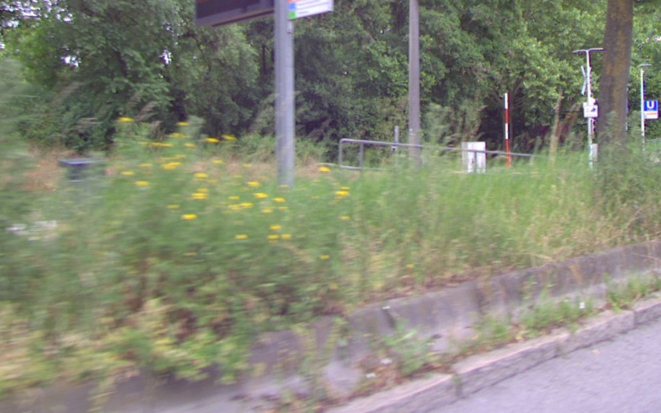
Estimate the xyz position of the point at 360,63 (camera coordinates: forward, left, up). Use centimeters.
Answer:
(2860, -124, 567)

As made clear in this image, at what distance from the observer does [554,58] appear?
4297 cm

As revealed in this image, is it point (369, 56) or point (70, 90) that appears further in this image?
point (369, 56)

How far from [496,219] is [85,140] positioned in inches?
673

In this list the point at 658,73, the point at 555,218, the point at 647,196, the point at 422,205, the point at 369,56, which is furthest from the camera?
the point at 658,73

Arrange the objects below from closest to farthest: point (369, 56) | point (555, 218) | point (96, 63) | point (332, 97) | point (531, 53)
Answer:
point (555, 218) < point (96, 63) < point (332, 97) < point (369, 56) < point (531, 53)

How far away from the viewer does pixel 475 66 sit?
32974 mm

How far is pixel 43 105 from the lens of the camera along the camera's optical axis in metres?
20.1

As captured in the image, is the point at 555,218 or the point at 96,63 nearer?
the point at 555,218

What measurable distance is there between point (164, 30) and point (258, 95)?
4.00m

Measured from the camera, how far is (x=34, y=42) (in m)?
25.7

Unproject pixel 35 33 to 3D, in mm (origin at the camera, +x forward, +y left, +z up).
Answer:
(24840, 10749, 6047)

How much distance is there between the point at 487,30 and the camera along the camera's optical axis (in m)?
36.5

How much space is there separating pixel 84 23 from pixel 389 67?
13827 millimetres

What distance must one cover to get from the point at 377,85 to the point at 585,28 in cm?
2291

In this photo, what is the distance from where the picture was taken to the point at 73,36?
22858 mm

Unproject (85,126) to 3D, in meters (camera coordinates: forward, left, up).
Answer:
(20.85, 7.36, 2.30)

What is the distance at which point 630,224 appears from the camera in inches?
274

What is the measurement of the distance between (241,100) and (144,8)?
938cm

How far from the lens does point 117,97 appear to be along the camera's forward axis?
834 inches

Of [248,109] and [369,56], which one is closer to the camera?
[248,109]

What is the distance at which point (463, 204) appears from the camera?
533 centimetres

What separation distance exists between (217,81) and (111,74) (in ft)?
11.2
